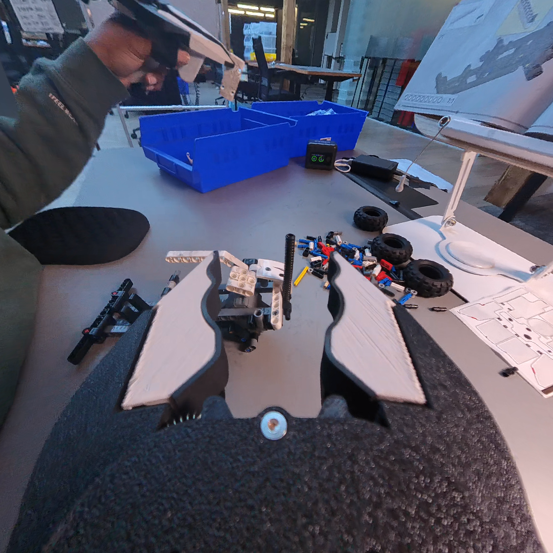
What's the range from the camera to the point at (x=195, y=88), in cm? 328
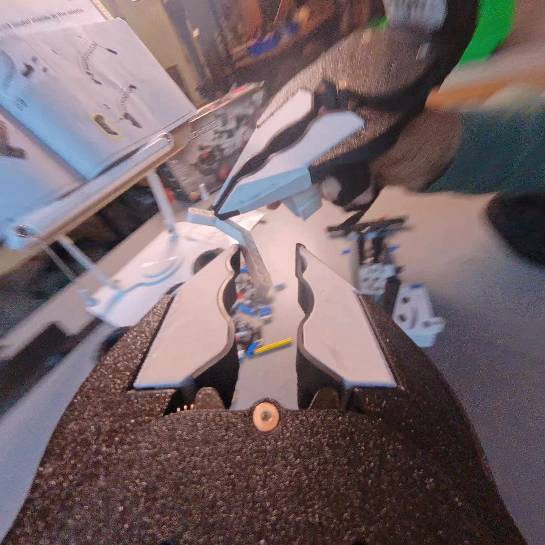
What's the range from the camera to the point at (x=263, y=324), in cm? 27
